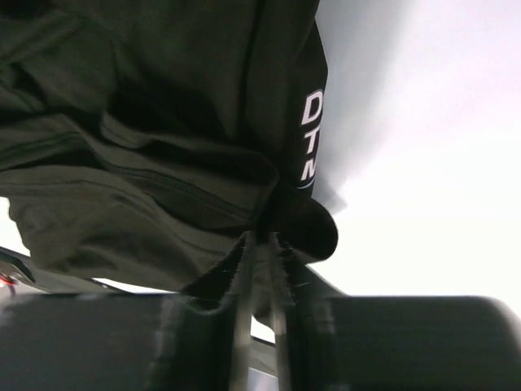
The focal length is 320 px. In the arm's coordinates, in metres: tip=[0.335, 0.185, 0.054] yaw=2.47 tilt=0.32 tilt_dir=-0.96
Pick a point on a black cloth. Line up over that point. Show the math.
Black cloth: pixel (156, 134)
Spot straight below the gripper: (270, 212)
Error right in the picture ≈ -0.050 m
Error up in the picture ≈ 0.040 m
Picture right, in the arm's axes = (cos(yaw), sin(yaw)) = (cos(2.47), sin(2.47)) = (-0.783, 0.622)
Picture up, in the arm's axes = (-sin(yaw), cos(yaw)) = (-0.622, -0.783)
Move = error right * picture right + error up * picture up = -0.050 * (-0.783, 0.622) + 0.040 * (-0.622, -0.783) = (0.014, -0.062) m
Target = tip + move = (0.335, 0.185) + (0.014, -0.062) = (0.349, 0.123) m
Distance to move = sqrt(0.014^2 + (-0.062)^2) = 0.064 m
Lined up before moving (within 0.02 m)? 0.064 >= 0.02, so no
